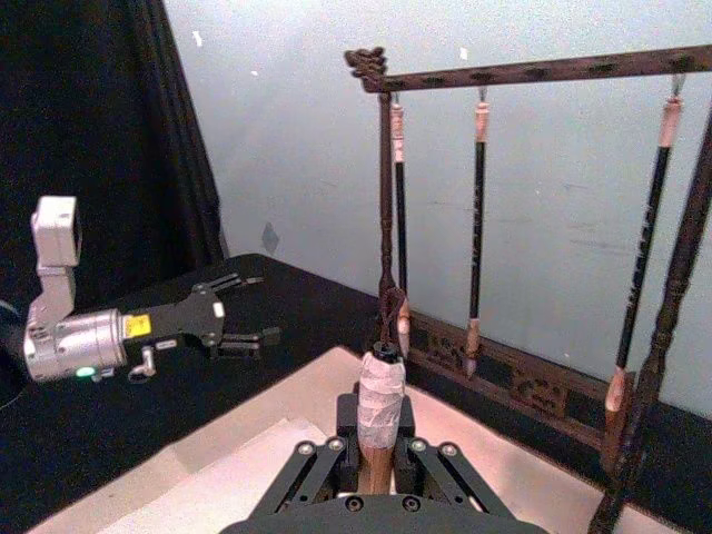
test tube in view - No
the surface at (496,353) z distance from camera - 15.7 inches
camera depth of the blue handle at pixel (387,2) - No blue handle in view
lens-to-surface at (127,270) distance - 38.8 inches
